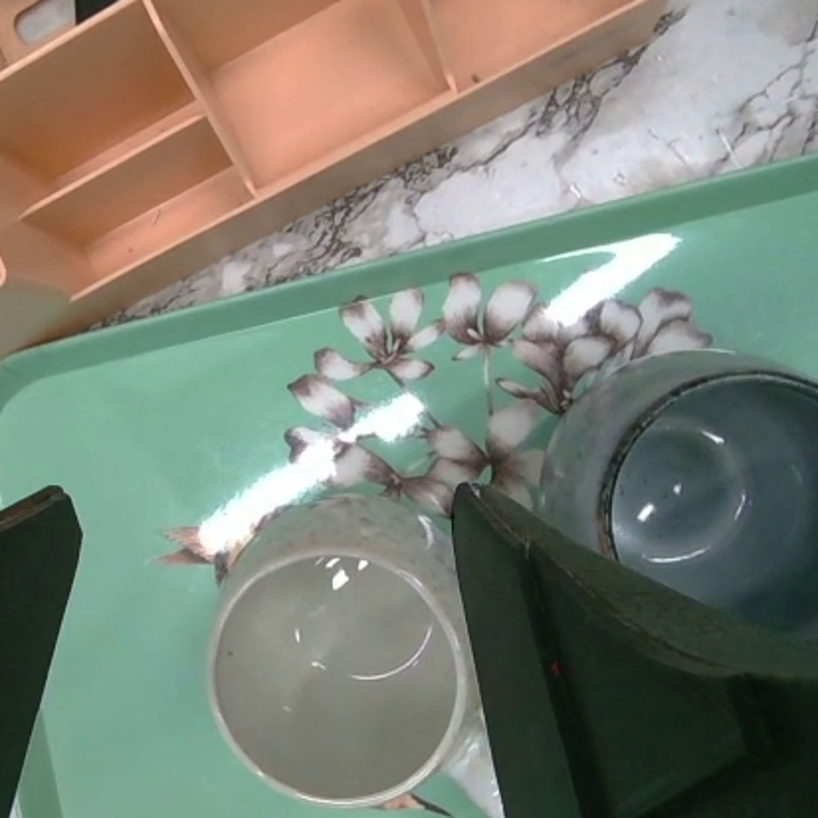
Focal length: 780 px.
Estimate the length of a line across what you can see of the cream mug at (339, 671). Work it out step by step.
True span ≈ 9.2 cm
Edges: (307, 503), (366, 806)
Span in the image = √((366 − 307)² + (806 − 503)²) = 309 px
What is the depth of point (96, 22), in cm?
24.5
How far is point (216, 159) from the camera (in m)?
0.30
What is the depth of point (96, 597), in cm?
33.5
